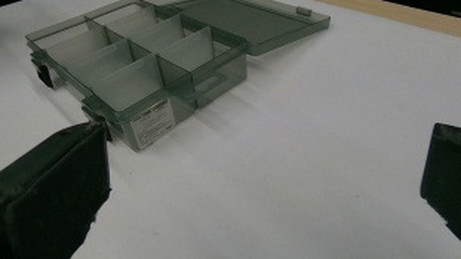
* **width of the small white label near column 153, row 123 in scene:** 1.3in.
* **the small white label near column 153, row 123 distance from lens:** 9.6in.
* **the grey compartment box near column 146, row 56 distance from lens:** 10.7in.
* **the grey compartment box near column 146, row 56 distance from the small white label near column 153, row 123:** 2.5in.
